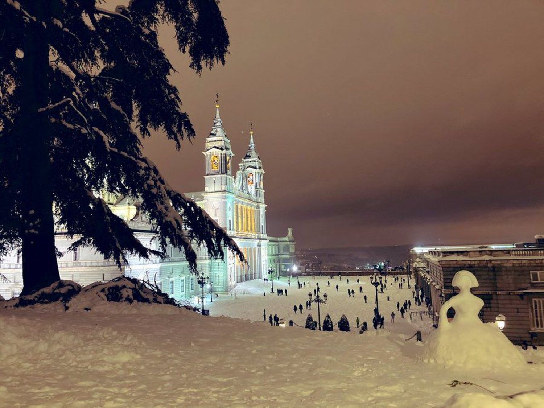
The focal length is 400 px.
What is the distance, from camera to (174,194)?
31.4 ft

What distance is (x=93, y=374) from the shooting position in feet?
16.3

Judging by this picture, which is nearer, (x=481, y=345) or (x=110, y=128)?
(x=481, y=345)

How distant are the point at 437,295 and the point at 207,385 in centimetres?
2462

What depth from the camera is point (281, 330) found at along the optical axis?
25.4 ft

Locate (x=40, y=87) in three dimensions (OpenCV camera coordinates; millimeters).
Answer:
(-5295, -2654, 9109)

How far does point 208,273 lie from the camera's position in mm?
53750

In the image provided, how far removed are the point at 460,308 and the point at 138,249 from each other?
7209mm

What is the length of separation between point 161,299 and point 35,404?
592 centimetres

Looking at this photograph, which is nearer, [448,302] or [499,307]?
[448,302]

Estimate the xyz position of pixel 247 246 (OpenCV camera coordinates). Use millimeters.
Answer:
(-4174, 7130, 66938)

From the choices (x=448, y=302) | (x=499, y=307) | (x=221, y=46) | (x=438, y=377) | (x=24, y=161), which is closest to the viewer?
(x=438, y=377)

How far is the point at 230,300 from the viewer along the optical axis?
46.9 m

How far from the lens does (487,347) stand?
5.40 meters

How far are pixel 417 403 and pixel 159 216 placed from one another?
6700mm

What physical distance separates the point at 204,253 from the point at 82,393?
1934 inches

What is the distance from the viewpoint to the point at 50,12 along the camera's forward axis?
8664mm

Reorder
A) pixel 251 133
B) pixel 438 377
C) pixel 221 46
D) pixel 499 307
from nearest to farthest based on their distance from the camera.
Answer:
pixel 438 377, pixel 221 46, pixel 499 307, pixel 251 133

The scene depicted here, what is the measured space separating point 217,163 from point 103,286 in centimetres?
4939

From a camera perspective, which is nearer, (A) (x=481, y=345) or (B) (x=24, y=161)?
(A) (x=481, y=345)

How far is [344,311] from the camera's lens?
34.7 m

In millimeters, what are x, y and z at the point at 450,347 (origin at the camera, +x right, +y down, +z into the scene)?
(2498, 2012, 5582)

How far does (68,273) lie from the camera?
34.6 m
